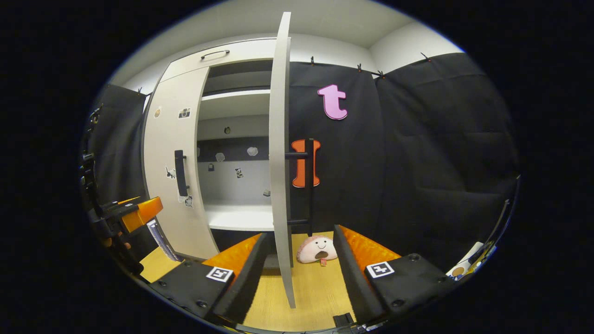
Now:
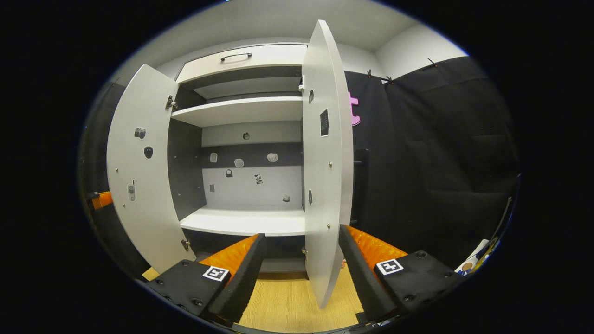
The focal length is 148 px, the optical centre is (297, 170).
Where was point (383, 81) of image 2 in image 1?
[374, 76]
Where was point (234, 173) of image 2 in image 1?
[216, 167]
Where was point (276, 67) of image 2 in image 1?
[254, 62]
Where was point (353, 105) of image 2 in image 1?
[340, 99]
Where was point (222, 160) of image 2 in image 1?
[204, 154]
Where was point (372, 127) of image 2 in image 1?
[360, 121]
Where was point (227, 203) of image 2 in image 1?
[209, 197]
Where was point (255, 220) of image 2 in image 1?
[232, 213]
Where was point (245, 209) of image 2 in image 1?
[225, 203]
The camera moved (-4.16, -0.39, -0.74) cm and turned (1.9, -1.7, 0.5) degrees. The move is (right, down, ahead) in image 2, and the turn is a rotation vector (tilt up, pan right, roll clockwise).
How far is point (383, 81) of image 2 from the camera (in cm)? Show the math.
Same point in image 1: (374, 76)
Lens distortion: too large to triangulate
Depth by eye: about 50.4 cm
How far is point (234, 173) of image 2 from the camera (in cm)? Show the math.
Same point in image 1: (216, 167)
Lens distortion: too large to triangulate
Depth by eye: about 38.0 cm
